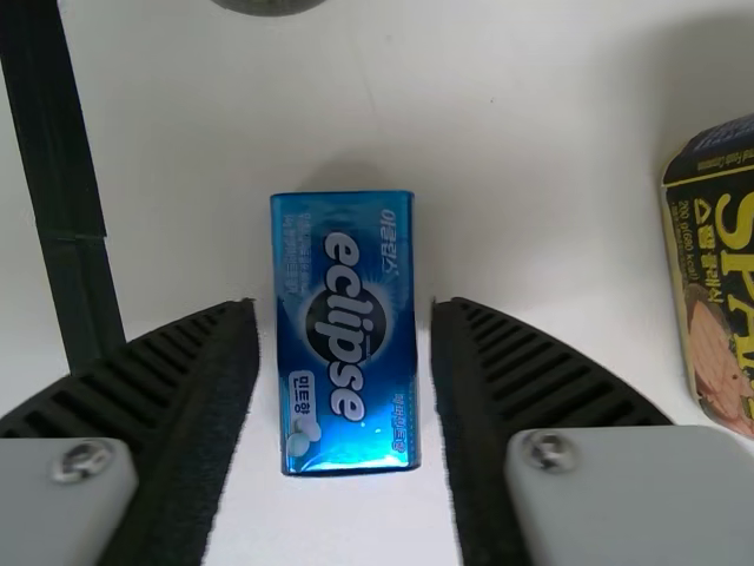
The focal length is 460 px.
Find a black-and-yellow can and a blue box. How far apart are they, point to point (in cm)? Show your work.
Black-and-yellow can: pixel (719, 277), depth: about 12.7 cm
Blue box: pixel (350, 336), depth: about 10.7 cm
Difference in the image plane: about 10.2 cm
Depth difference = 12.7 - 10.7 = 2.0 cm
Straight-line distance = sqrt(difference in the image plane^2 + depth difference^2) = sqrt(10.2^2 + 2.0^2) = 10.4 cm
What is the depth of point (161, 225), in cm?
14.2
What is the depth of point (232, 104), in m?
0.141
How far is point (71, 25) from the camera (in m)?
0.137
